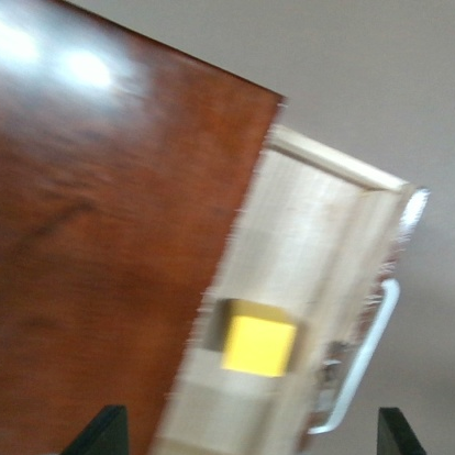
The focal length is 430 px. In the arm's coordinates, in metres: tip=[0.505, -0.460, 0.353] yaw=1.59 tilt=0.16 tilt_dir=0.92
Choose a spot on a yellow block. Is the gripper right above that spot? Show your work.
Yellow block: pixel (259, 337)
Where the gripper would land: (236, 286)
Offset right in the picture ≈ 0.017 m
Offset up in the picture ≈ -0.035 m
Picture right, in the arm's axes = (cos(yaw), sin(yaw)) = (cos(1.59), sin(1.59)) = (-0.019, 1.000)
Picture up, in the arm's axes = (-sin(yaw), cos(yaw)) = (-1.000, -0.019)
Move = offset right × picture right + offset up × picture up = 0.017 × (-0.019, 1.000) + (-0.035) × (-1.000, -0.019) = (0.035, 0.018) m
New position = tip + move = (0.505, -0.460) + (0.035, 0.018) = (0.540, -0.442) m
Distance to move = √(0.035² + 0.018²) = 0.039 m
Lined up (within 0.02 m)? 0.039 ≥ 0.02, so no
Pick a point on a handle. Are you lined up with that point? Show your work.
Handle: pixel (353, 379)
Where the gripper would land: (236, 286)
Offset right in the picture ≈ 0.104 m
Offset up in the picture ≈ -0.086 m
Picture right, in the arm's axes = (cos(yaw), sin(yaw)) = (cos(1.59), sin(1.59)) = (-0.019, 1.000)
Picture up, in the arm's axes = (-sin(yaw), cos(yaw)) = (-1.000, -0.019)
Move = offset right × picture right + offset up × picture up = 0.104 × (-0.019, 1.000) + (-0.086) × (-1.000, -0.019) = (0.084, 0.106) m
New position = tip + move = (0.505, -0.460) + (0.084, 0.106) = (0.589, -0.354) m
Distance to move = √(0.084² + 0.106²) = 0.135 m
Lined up (within 0.02 m)? 0.135 ≥ 0.02, so no
